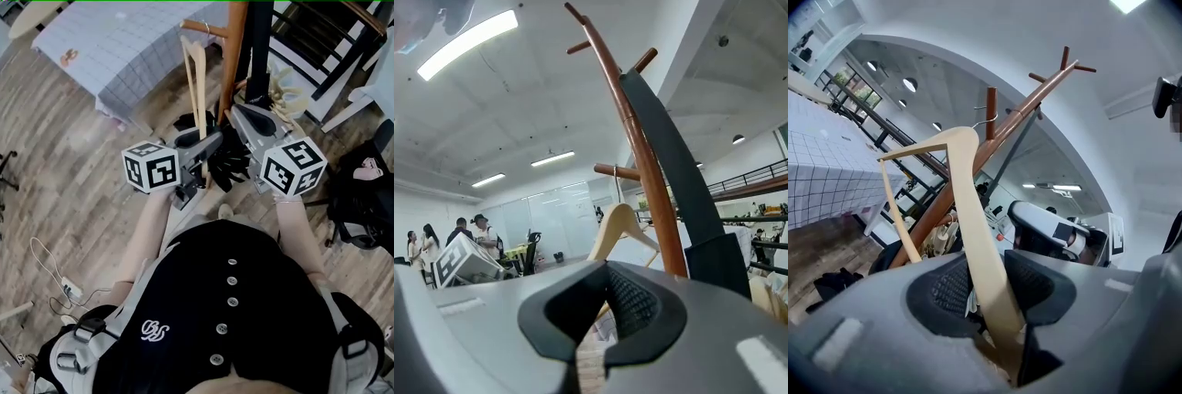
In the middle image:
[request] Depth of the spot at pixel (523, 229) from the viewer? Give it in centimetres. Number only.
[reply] 463.7
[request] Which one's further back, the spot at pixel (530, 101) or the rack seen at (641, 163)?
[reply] spot at pixel (530, 101)
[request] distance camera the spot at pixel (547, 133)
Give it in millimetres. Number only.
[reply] 3671
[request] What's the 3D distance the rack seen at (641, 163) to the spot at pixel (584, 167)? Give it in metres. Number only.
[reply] 4.749
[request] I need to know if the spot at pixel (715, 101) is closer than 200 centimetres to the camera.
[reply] no
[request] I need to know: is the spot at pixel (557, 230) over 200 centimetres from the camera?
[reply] yes
